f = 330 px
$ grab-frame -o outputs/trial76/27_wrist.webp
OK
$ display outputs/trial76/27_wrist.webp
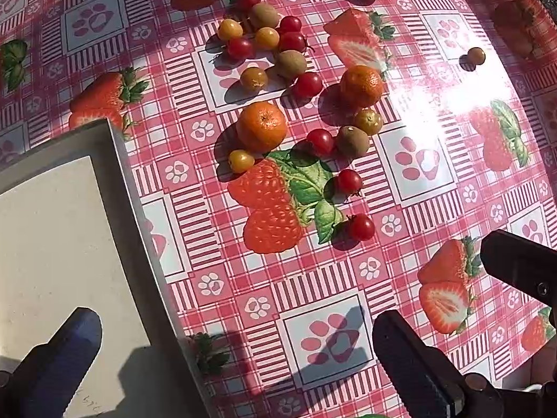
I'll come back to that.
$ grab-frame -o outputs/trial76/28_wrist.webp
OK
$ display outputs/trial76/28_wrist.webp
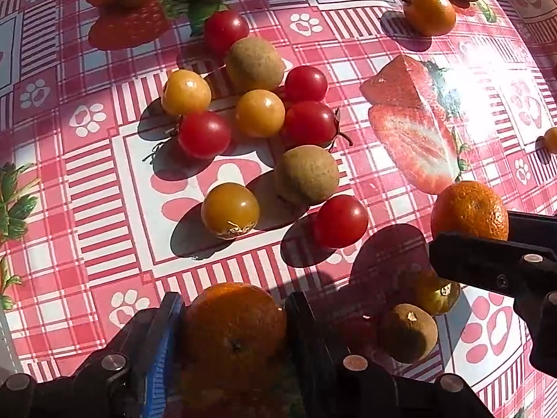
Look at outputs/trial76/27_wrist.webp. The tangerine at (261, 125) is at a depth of twenty-four centimetres.
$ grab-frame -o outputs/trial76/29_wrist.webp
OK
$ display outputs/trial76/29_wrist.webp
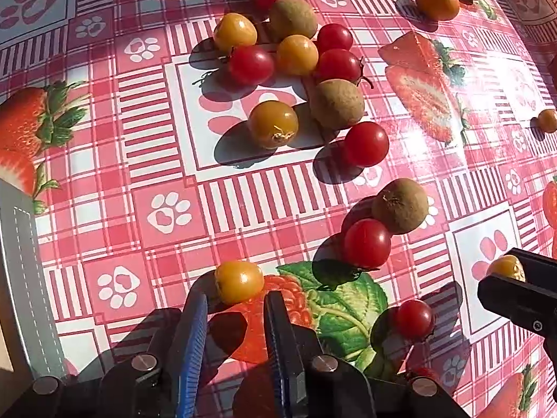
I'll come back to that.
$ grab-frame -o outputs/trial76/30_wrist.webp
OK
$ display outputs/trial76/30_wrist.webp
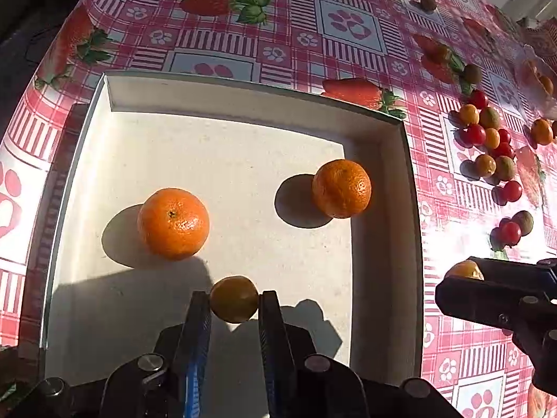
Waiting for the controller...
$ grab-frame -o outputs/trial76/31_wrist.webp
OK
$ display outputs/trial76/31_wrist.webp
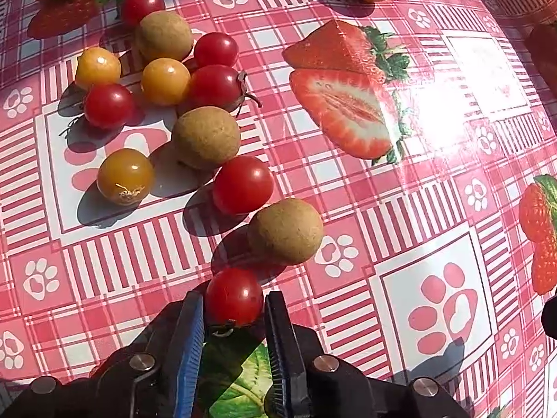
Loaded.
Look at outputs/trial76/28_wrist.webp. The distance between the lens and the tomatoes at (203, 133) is thirteen centimetres.
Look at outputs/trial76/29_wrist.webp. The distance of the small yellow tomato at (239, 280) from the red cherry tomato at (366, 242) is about six centimetres.
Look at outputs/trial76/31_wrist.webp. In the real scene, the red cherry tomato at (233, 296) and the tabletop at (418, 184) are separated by eleven centimetres, point to point.
